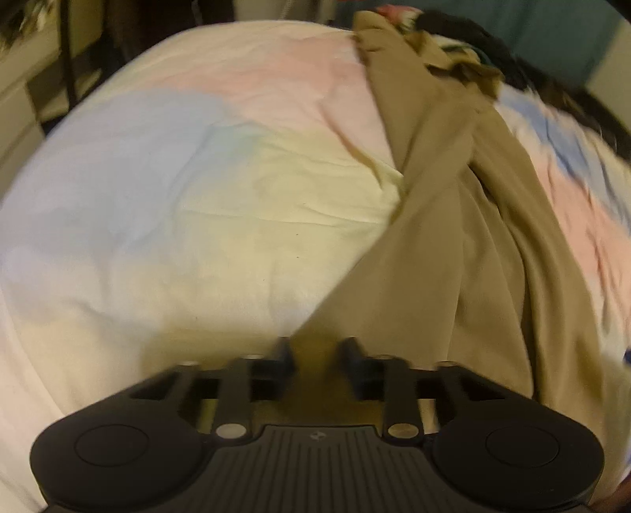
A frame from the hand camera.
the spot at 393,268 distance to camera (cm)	17.5
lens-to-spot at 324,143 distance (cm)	24.6
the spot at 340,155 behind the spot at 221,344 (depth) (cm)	9.0
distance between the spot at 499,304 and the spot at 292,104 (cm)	27.0
